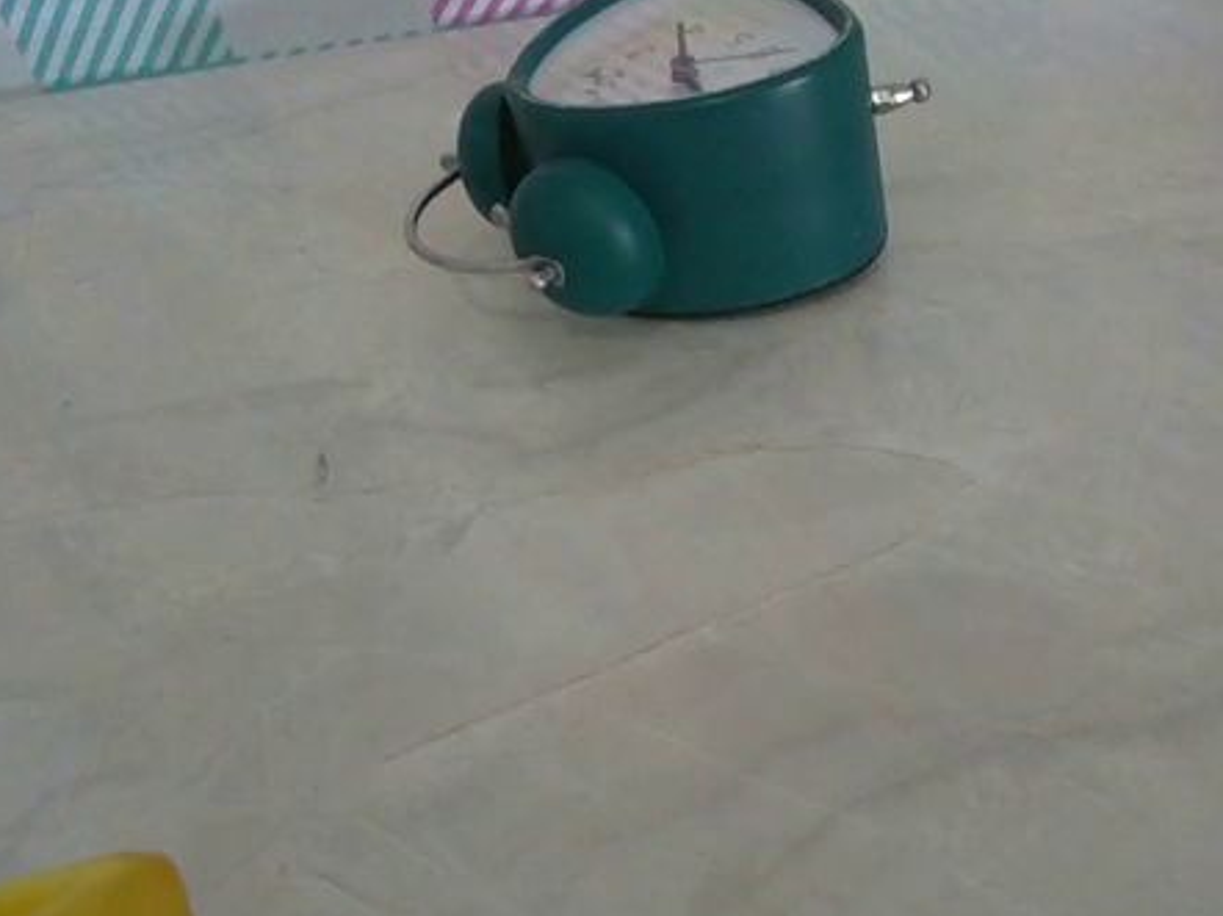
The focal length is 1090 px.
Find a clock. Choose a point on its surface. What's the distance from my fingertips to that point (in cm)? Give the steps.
Where the fingertips would meet: at (732, 913), depth ≈ 9.3 cm
Clock: at (673, 153), depth ≈ 22.6 cm
Ahead = object depth - fingertip depth = 22.6 - 9.3 = 13.3 cm
Right of the fingertips ≈ -1.1 cm
Down from the fingertips ≈ -10.8 cm
Straight-line distance = √(ahead² + right² + down²) = √(13.3² + (-1.1)² + (-10.8)²) = 17.2 cm
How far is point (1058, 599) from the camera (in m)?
0.19
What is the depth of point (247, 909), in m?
0.16
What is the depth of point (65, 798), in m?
0.18
